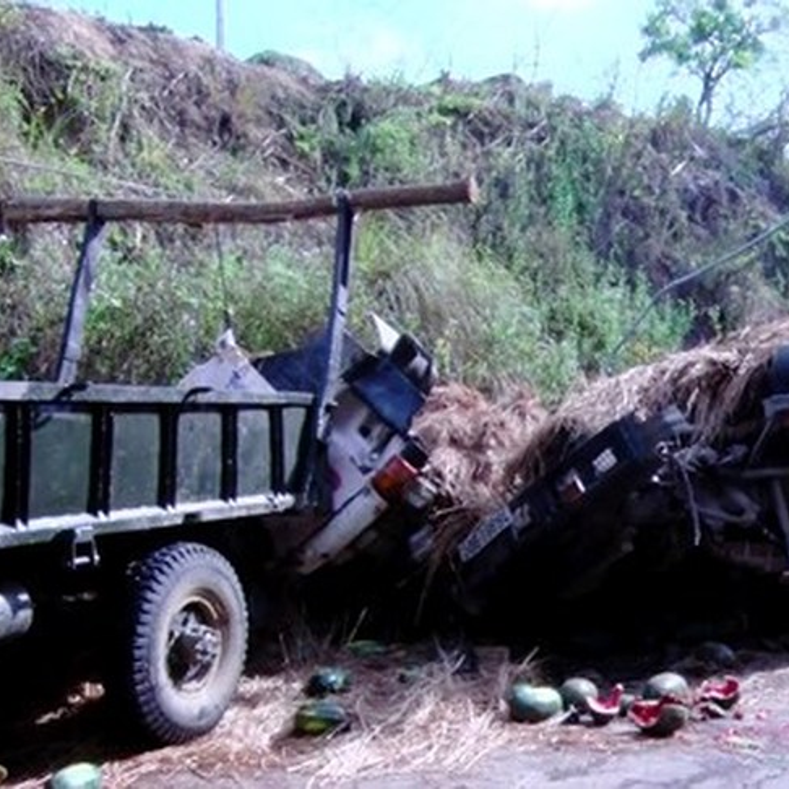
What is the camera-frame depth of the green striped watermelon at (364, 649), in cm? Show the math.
Edges: (343, 648), (391, 650)
Actual size across the line of sight: about 25.4 cm
Size in pixels = sqrt((391 - 343)^2 + (650 - 648)^2) = 48 px
Focal length: about 1400 px
Depth = focal length * actual size / size in pixels = 1400 * 25.4 / 48 = 740.8 cm
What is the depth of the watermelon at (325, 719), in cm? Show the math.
Edges: (292, 718), (351, 715)
Actual size across the line of sight: about 25.2 cm
Size in pixels = sqrt((351 - 292)^2 + (718 - 715)^2) = 59 px
Depth = focal length * actual size / size in pixels = 1400 * 25.2 / 59 = 598.0 cm
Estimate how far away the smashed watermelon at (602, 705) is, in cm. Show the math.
Edges: (578, 715), (626, 696)
Actual size across the line of sight: about 22.3 cm
Size in pixels = sqrt((626 - 578)^2 + (715 - 696)^2) = 52 px
Depth = focal length * actual size / size in pixels = 1400 * 22.3 / 52 = 600.4 cm
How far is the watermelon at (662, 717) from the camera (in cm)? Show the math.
Edges: (628, 717), (690, 713)
Actual size across the line of sight: about 26.4 cm
Size in pixels = sqrt((690 - 628)^2 + (717 - 713)^2) = 62 px
Depth = focal length * actual size / size in pixels = 1400 * 26.4 / 62 = 596.1 cm
